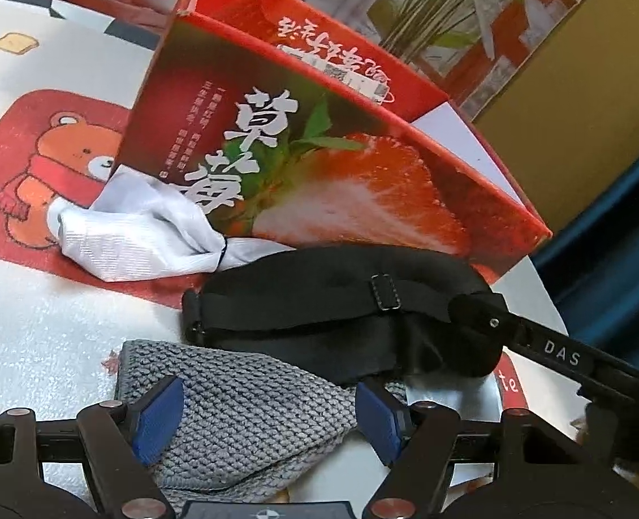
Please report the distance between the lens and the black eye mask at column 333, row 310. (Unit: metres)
Approximately 0.22 metres
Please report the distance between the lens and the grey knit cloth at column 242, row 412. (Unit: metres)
Approximately 0.16 metres
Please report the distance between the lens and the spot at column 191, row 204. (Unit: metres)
Approximately 0.21 metres
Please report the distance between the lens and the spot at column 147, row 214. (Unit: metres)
Approximately 0.20 metres
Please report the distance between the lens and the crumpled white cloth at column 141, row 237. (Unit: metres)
Approximately 0.19 metres
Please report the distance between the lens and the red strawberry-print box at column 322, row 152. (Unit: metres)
Approximately 0.22 metres
